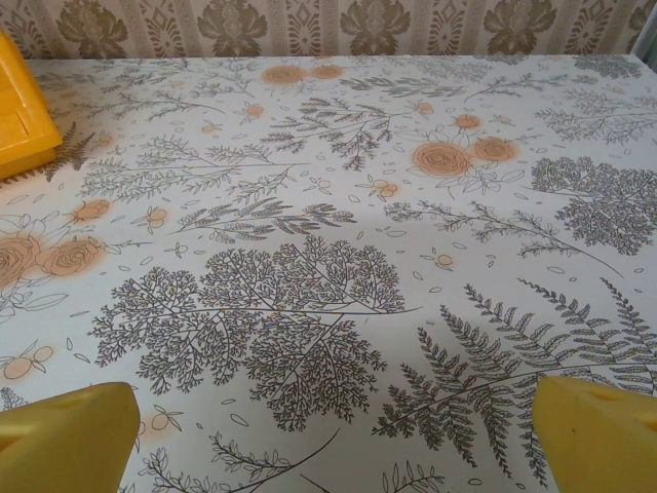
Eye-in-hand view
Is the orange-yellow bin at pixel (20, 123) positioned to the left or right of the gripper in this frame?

left

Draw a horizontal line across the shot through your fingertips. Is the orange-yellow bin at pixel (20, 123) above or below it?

above

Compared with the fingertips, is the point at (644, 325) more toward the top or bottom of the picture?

top

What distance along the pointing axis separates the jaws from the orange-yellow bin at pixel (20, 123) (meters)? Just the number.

0.196

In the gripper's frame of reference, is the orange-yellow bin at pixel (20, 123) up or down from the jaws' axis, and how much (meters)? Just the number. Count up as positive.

0.035

